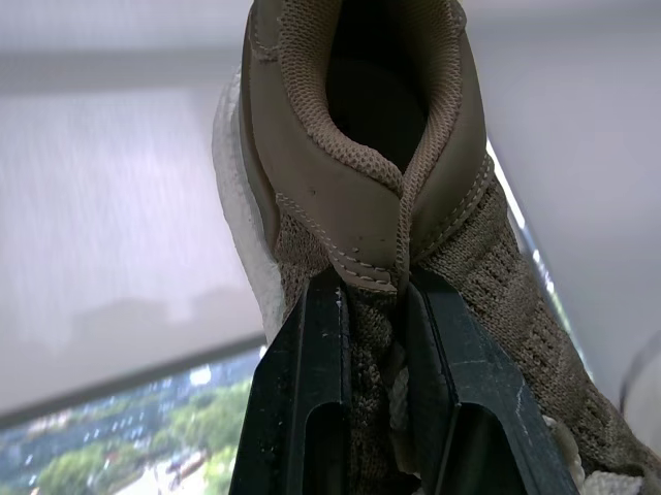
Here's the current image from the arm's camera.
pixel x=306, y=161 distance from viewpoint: 8 cm.
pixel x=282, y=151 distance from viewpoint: 8 cm.
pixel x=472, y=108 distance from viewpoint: 9 cm.
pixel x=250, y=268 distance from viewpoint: 13 cm.
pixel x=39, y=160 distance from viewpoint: 69 cm.
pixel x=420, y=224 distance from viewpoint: 9 cm.
